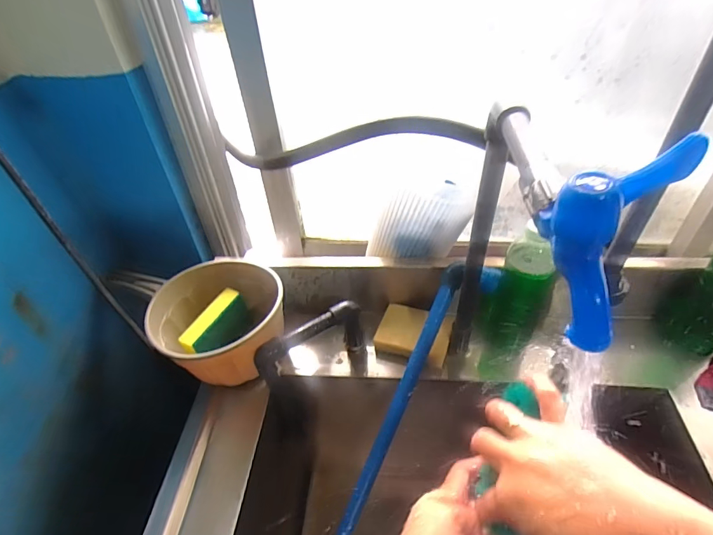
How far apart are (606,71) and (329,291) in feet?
1.527

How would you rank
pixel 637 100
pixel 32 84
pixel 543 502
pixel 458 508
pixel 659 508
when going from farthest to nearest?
1. pixel 637 100
2. pixel 32 84
3. pixel 458 508
4. pixel 543 502
5. pixel 659 508

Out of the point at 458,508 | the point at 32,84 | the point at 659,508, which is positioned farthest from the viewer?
the point at 32,84

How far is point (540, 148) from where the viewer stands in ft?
1.918

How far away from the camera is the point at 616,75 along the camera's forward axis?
0.526m

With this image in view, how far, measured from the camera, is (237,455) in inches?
20.47

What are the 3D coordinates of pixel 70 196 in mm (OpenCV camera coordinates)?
(-384, -95, 560)

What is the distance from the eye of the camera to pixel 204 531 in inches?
18.06

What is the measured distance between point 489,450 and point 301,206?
506mm

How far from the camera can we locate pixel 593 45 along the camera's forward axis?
0.509m

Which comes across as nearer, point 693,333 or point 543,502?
point 543,502

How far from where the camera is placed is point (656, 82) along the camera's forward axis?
0.517 m

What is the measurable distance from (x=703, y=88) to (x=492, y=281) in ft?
0.923

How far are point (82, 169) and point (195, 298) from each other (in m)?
0.225

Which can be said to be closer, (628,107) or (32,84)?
(32,84)

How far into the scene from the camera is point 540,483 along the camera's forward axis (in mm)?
265

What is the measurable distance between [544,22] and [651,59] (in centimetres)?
13.6

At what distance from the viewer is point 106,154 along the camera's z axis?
54.4 cm

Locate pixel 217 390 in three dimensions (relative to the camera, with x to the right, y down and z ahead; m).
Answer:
(-0.191, 0.168, 0.572)

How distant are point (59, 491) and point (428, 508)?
0.505 meters

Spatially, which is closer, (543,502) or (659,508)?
(659,508)

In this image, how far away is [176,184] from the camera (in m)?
0.573

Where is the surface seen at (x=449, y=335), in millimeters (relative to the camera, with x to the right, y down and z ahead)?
(127, 93, 577)
